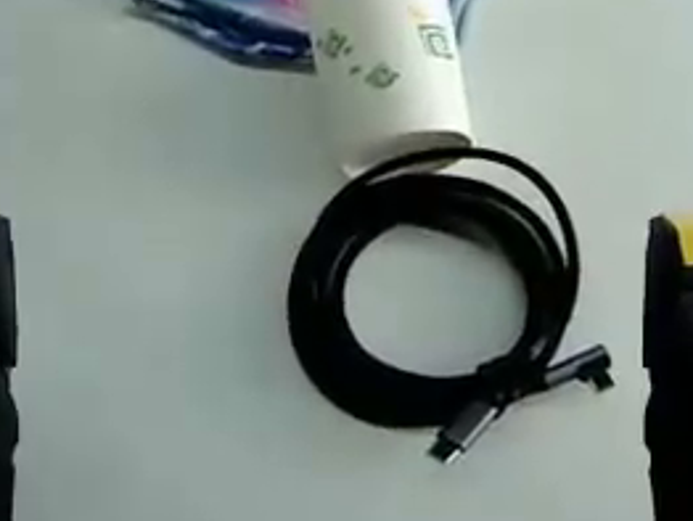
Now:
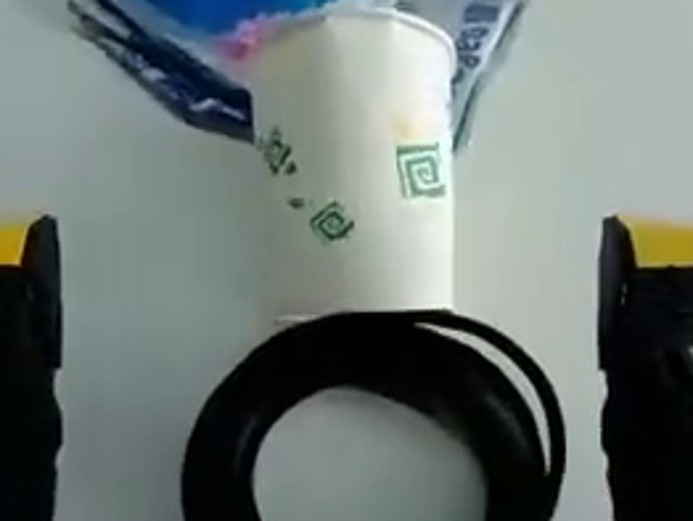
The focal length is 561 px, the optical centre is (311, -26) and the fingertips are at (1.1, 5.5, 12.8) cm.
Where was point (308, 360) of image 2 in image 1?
[378, 195]
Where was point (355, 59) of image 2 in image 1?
out of view
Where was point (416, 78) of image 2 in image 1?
out of view
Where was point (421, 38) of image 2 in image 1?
out of view
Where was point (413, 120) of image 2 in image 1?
[427, 9]
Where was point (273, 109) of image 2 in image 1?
[327, 16]
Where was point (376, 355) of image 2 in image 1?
[424, 195]
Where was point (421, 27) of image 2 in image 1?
out of view
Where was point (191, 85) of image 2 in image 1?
[242, 36]
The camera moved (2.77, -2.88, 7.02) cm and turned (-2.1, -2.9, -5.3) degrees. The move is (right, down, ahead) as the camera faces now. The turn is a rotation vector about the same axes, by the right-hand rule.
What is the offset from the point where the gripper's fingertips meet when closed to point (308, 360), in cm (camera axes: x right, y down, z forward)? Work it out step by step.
In image 1: (378, 195)
Lens distortion: too large to triangulate
Depth by eye ≈ 13.8 cm
Right of the camera ≈ -0.1 cm
Down from the camera ≈ 11.5 cm
From the fingertips = (right, down, depth) - fingertips = (-0.1, 11.5, 13.8) - (1.1, 5.5, 12.8) = (-1.2, 6.0, 1.0) cm
Between the fingers? no
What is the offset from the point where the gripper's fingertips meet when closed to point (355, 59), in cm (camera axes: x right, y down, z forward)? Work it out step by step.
In image 1: out of view, so can't triangulate
Depth by eye ≈ 15.2 cm
Right of the camera = (x - centre x) × depth / focal length = (355 - 311) × 15.2 / 561 = 1.2 cm
Down from the camera = (y - centre y) × depth / focal length = (59 - (-26)) × 15.2 / 561 = 2.3 cm
From the fingertips = (right, down, depth) - fingertips = (1.2, 2.3, 15.2) - (1.1, 5.5, 12.8) = (0.1, -3.2, 2.4) cm
Between the fingers? no
